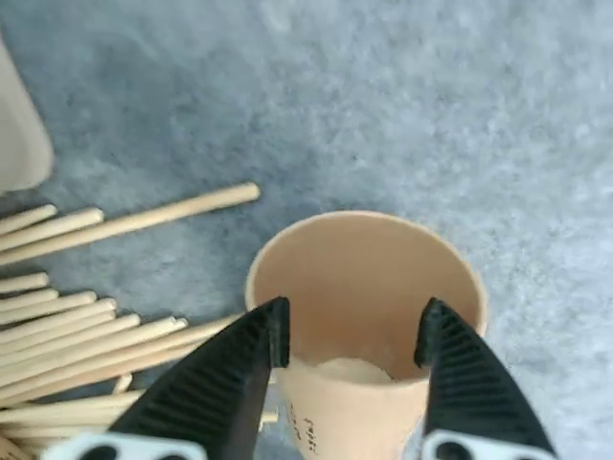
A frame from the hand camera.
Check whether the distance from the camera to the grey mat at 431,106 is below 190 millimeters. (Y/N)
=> Y
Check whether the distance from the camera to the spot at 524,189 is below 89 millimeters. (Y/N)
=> N
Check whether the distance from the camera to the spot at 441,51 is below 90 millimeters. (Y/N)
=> N
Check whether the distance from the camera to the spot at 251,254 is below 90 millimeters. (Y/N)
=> N
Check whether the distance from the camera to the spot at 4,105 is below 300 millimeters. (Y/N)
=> Y
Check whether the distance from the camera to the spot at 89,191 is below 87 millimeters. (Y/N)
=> N
